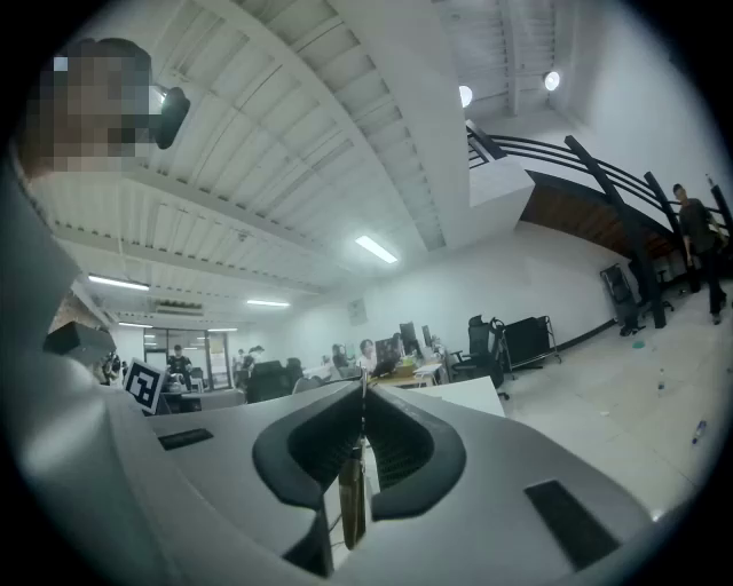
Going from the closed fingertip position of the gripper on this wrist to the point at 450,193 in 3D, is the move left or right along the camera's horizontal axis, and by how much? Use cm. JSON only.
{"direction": "right", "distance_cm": 120.7}

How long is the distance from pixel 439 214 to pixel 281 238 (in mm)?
2742

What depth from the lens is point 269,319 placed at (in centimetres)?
576.6

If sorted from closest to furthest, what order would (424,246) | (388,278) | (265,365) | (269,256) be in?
(265,365) → (269,256) → (424,246) → (388,278)

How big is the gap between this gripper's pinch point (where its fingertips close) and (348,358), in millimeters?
3193

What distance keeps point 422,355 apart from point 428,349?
0.580 feet

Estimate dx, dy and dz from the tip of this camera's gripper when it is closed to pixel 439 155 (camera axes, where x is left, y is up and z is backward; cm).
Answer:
(-81.2, 156.1, -137.4)

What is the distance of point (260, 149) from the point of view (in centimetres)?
131.5

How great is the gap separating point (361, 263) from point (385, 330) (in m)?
1.838

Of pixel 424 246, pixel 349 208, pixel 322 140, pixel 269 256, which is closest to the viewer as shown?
pixel 322 140

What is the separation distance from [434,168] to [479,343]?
116.02 inches

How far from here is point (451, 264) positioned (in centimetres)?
383.4

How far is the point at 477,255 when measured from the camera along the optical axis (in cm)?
358.7

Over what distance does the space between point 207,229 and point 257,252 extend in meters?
1.015

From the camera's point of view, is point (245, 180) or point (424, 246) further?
point (424, 246)

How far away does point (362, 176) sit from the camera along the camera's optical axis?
200.0 cm

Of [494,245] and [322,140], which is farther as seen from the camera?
[494,245]

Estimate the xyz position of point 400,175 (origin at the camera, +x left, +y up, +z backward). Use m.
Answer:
(-0.490, 1.634, -2.072)

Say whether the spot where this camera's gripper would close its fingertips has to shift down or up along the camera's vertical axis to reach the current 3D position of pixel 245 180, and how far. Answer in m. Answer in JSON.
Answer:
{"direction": "up", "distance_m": 1.414}

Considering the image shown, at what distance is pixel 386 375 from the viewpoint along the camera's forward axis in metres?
2.023

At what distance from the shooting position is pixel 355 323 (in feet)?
15.041

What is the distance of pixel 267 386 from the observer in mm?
1924

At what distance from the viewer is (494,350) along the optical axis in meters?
1.808

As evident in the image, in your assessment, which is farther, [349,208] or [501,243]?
[501,243]

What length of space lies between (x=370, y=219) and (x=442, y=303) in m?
2.458

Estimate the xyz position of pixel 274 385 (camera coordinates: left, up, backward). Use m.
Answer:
(1.198, -1.204, -1.997)

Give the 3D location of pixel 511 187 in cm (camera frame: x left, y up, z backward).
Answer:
(-224.5, 164.8, -191.3)
